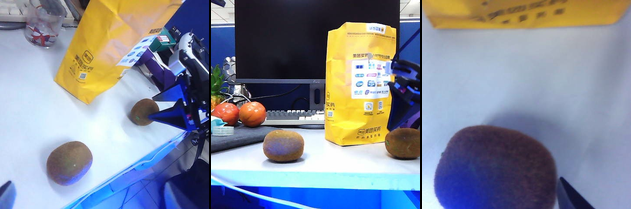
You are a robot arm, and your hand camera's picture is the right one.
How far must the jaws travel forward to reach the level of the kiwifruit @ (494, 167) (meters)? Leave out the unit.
0.006

